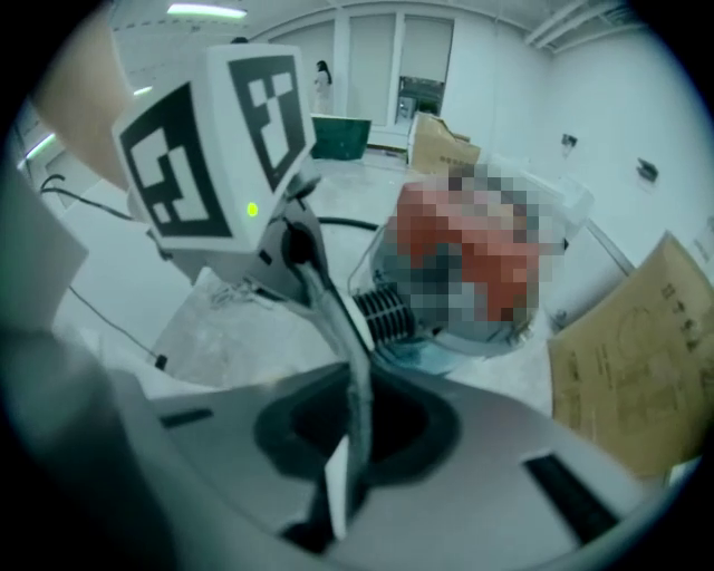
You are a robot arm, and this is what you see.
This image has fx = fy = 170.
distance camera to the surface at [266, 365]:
44 cm
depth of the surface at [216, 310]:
53 cm
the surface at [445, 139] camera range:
141 cm
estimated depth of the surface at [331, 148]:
183 cm
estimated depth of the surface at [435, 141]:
146 cm
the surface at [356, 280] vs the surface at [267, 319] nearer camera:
The surface at [267, 319]
